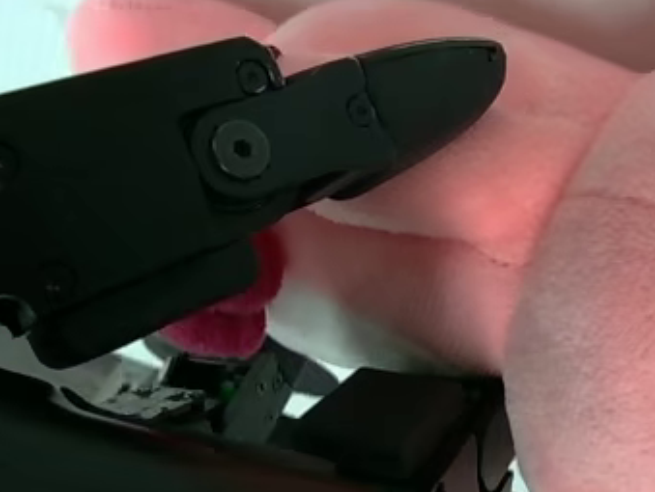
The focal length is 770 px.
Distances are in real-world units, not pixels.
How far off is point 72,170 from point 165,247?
0.013m

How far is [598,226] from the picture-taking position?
0.364ft

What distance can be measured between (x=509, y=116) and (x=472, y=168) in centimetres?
1.1

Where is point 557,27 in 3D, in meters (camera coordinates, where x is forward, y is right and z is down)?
(0.164, 0.050, -0.047)

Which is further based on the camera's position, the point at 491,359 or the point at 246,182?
the point at 491,359

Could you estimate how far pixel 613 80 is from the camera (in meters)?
0.132

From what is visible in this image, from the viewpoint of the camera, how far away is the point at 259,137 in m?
0.092

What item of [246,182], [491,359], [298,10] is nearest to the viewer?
[246,182]

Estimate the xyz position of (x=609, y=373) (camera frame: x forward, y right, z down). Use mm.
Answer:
(104, 40, 18)

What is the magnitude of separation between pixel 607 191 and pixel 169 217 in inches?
2.53

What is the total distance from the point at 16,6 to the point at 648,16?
0.646ft

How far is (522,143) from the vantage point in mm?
123

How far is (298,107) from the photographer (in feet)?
0.315

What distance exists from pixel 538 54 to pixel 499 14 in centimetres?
3.6

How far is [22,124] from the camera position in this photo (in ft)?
0.262

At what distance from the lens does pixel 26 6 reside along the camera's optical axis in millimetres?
255

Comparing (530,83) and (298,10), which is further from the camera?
(298,10)

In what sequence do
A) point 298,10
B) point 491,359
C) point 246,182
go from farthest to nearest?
point 298,10, point 491,359, point 246,182

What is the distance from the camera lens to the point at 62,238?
8.2cm

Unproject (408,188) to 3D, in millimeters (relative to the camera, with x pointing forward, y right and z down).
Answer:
(126, 14, -9)

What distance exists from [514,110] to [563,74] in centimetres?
1.5

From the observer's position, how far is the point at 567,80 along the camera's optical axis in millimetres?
131
